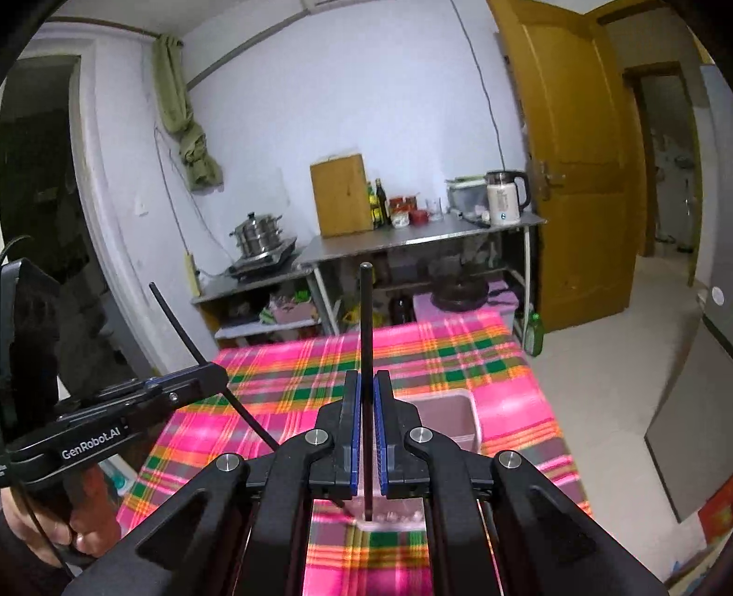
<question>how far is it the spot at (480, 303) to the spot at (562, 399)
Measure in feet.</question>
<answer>Just about 2.1 feet.</answer>
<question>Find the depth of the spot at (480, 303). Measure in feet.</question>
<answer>Approximately 4.4 feet.</answer>
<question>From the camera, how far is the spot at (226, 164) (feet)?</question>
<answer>About 5.0 feet.</answer>
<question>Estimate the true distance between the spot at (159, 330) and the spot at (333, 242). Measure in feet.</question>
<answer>Around 3.4 feet.</answer>
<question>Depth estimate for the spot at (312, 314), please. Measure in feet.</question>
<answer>The depth is 4.7 feet.</answer>
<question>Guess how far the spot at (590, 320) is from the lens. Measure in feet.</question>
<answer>Its depth is about 4.7 feet.</answer>
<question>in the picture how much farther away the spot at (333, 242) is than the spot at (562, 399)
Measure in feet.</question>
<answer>Depth difference is 1.5 feet.</answer>
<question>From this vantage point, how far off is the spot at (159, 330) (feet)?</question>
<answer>3.8 feet from the camera.</answer>
